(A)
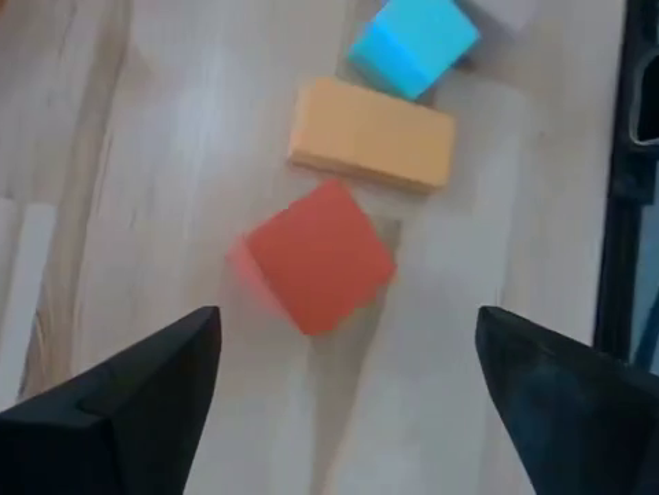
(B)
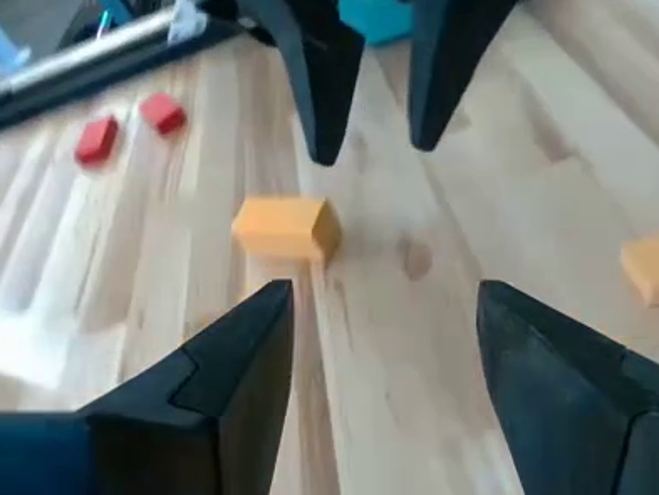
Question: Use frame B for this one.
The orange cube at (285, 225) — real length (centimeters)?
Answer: 6.6cm

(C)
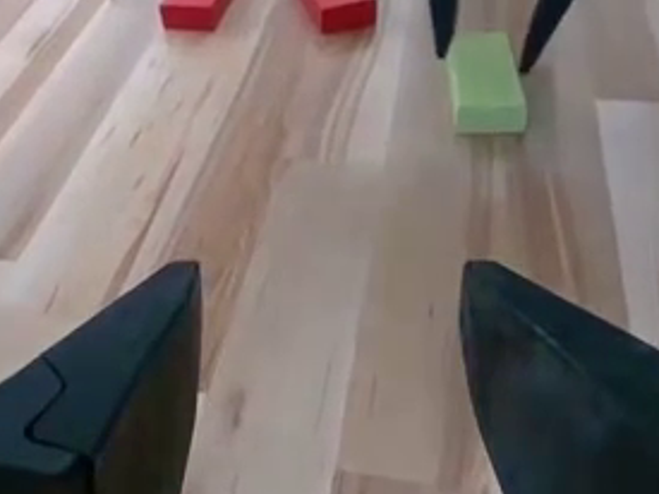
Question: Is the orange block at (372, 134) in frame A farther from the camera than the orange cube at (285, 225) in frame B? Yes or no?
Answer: No

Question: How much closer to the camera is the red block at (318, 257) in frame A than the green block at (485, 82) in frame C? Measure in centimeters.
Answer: 23.4cm

